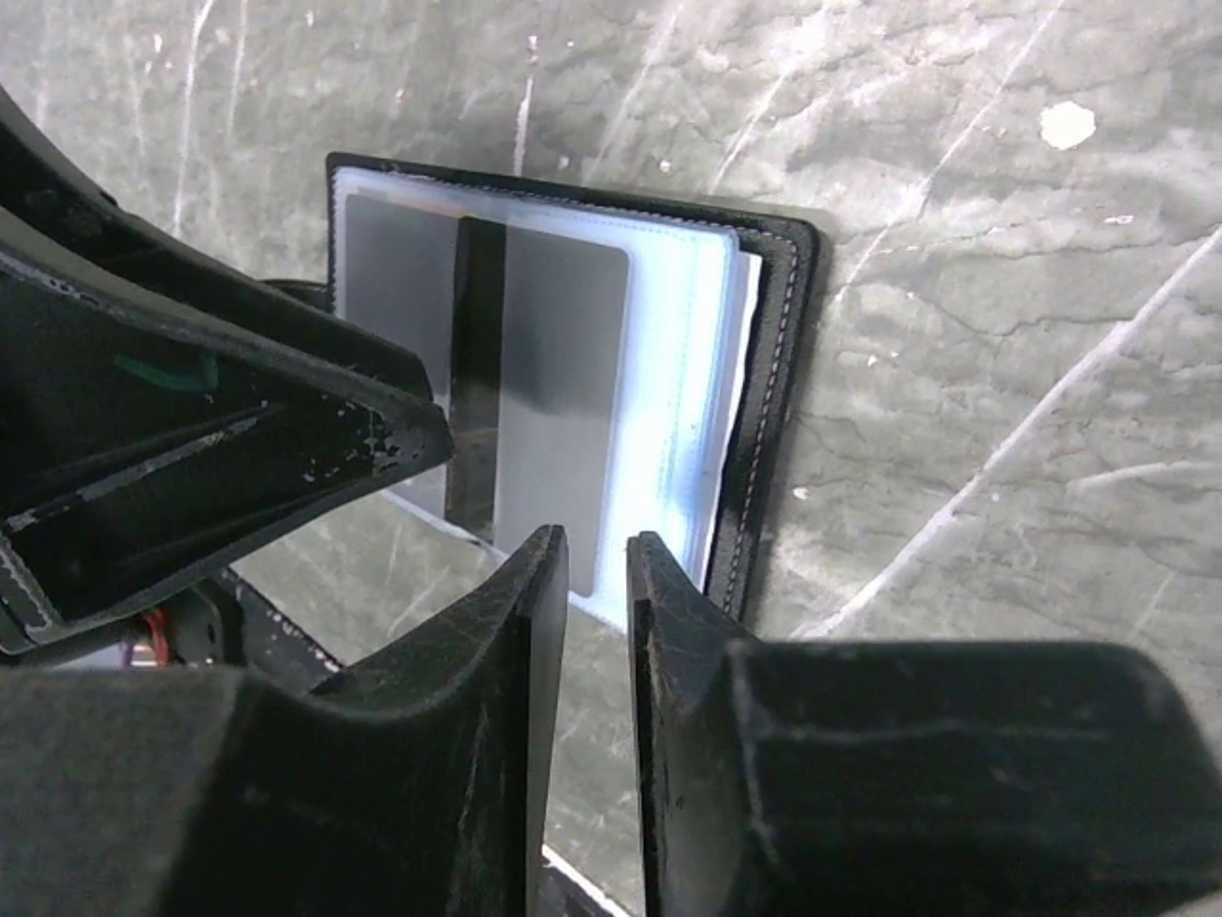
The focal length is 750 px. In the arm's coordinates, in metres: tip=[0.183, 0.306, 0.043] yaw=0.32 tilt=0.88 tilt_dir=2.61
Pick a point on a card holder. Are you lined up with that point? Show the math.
Card holder: at (778, 253)
Spot straight below the gripper: (673, 509)
Error right in the picture ≈ 0.019 m
Error up in the picture ≈ 0.055 m
Picture right, in the arm's axes = (cos(yaw), sin(yaw)) = (cos(0.32), sin(0.32)) = (0.949, 0.315)
Picture up, in the arm's axes = (-sin(yaw), cos(yaw)) = (-0.315, 0.949)
Move = error right × picture right + error up × picture up = 0.019 × (0.949, 0.315) + 0.055 × (-0.315, 0.949) = (0.001, 0.058) m
New position = tip + move = (0.183, 0.306) + (0.001, 0.058) = (0.184, 0.364) m
Distance to move = √(0.001² + 0.058²) = 0.058 m
Lined up (within 0.02 m)? 0.058 ≥ 0.02, so no
